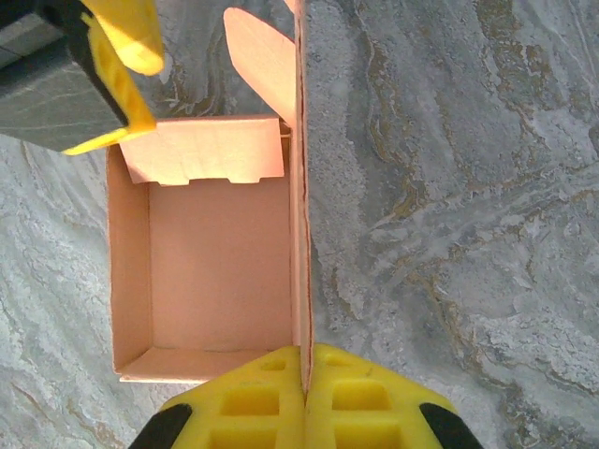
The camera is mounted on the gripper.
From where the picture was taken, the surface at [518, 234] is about 25.9 centimeters away.
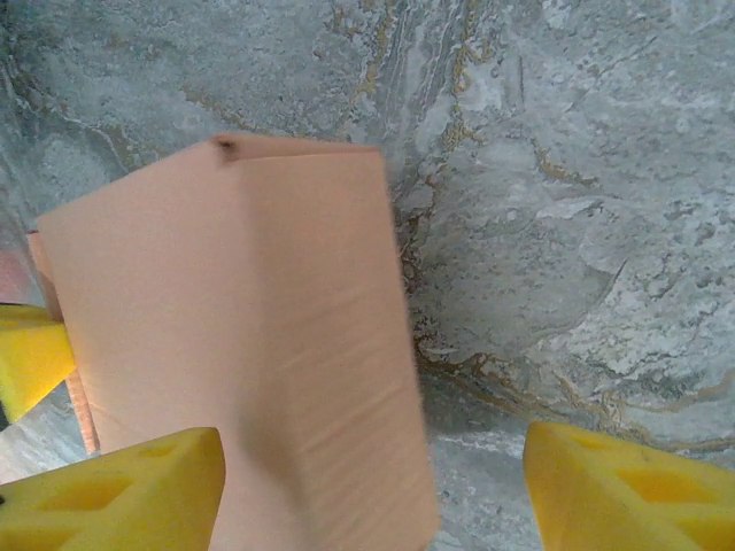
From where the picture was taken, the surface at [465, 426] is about 14.9 centimeters away.
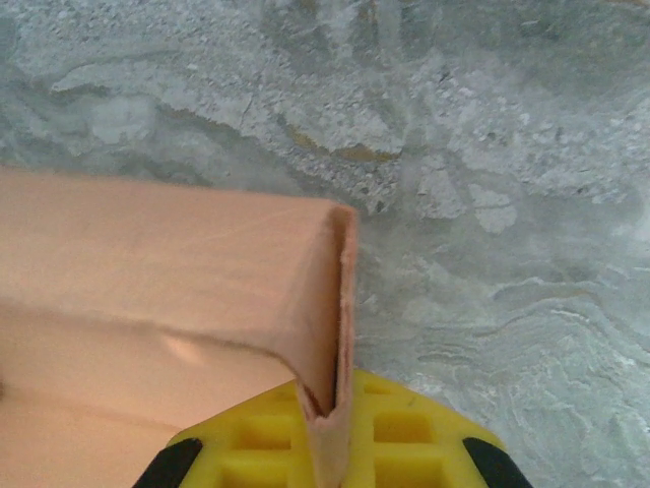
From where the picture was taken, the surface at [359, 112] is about 12.2 centimeters away.
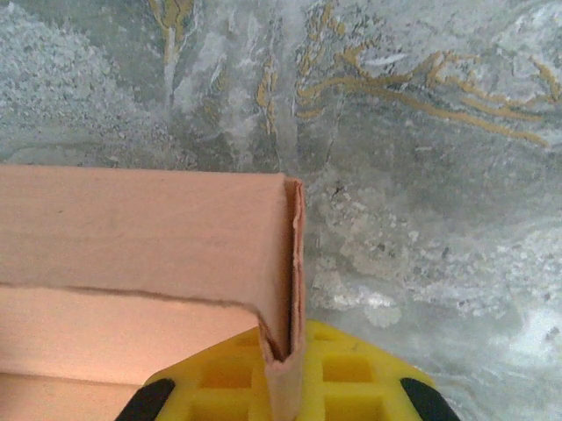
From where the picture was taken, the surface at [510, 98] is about 8.7 centimeters away.
